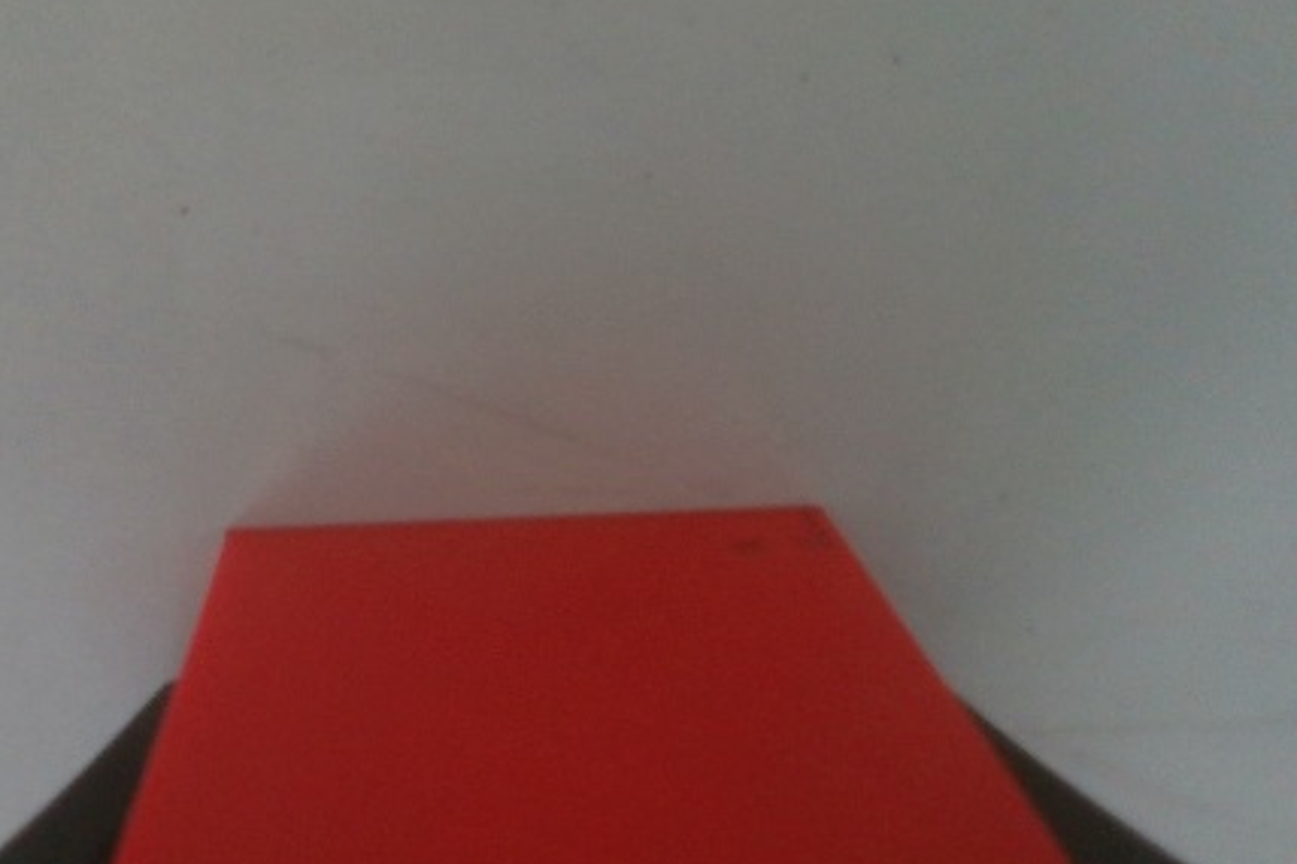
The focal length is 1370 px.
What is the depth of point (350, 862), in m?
0.077
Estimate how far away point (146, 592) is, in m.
0.120
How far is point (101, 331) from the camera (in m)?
0.113
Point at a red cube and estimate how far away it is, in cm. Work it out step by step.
Location: (565, 747)
Edge pixels: (156, 742), (986, 742)
Size in pixels = 986 − 156 = 830 px
Actual size ≈ 5.6 cm
Distance = focal length × actual size / size in pixels = 1370 × 5.6 / 830 = 9.2 cm
